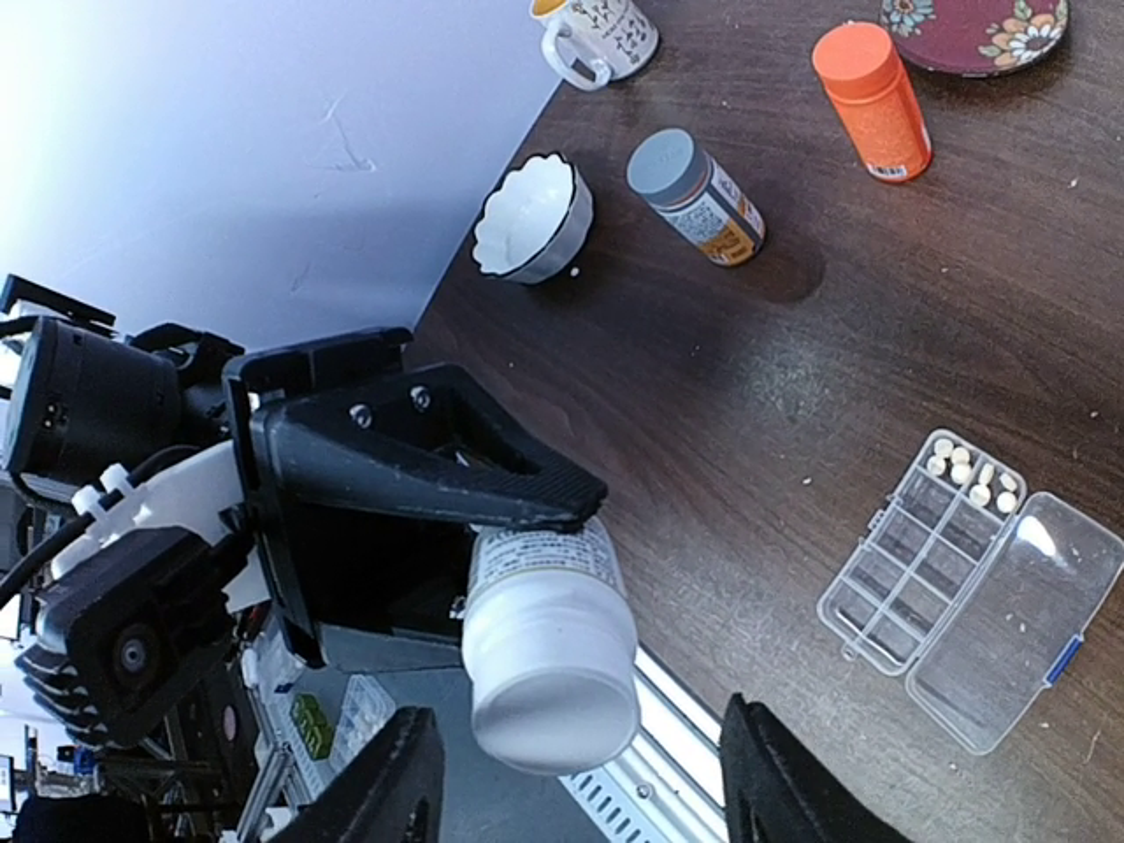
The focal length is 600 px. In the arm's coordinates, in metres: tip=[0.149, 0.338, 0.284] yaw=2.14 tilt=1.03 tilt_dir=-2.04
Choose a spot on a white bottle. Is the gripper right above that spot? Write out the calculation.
White bottle: pixel (548, 648)
Spot straight below the gripper: (580, 736)
Offset right in the picture ≈ 0.004 m
Offset up in the picture ≈ 0.015 m
Picture right, in the arm's axes = (cos(yaw), sin(yaw)) = (cos(2.14), sin(2.14)) = (-0.539, 0.842)
Picture up, in the arm's axes = (-sin(yaw), cos(yaw)) = (-0.842, -0.539)
Move = offset right × picture right + offset up × picture up = 0.004 × (-0.539, 0.842) + 0.015 × (-0.842, -0.539) = (-0.015, -0.005) m
New position = tip + move = (0.149, 0.338) + (-0.015, -0.005) = (0.134, 0.333) m
Distance to move = √((-0.015)² + (-0.005)²) = 0.016 m
Lined up (within 0.02 m)? 0.016 < 0.02, so yes
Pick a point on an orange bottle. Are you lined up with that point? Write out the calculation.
Orange bottle: pixel (856, 62)
Spot straight below the gripper: (580, 736)
Offset right in the picture ≈ 0.087 m
Offset up in the picture ≈ 0.308 m
Picture right, in the arm's axes = (cos(yaw), sin(yaw)) = (cos(2.14), sin(2.14)) = (-0.539, 0.842)
Picture up, in the arm's axes = (-sin(yaw), cos(yaw)) = (-0.842, -0.539)
Move = offset right × picture right + offset up × picture up = 0.087 × (-0.539, 0.842) + 0.308 × (-0.842, -0.539) = (-0.306, -0.093) m
New position = tip + move = (0.149, 0.338) + (-0.306, -0.093) = (-0.157, 0.245) m
Distance to move = √((-0.306)² + (-0.093)²) = 0.320 m
Lined up (within 0.02 m)? 0.320 ≥ 0.02, so no
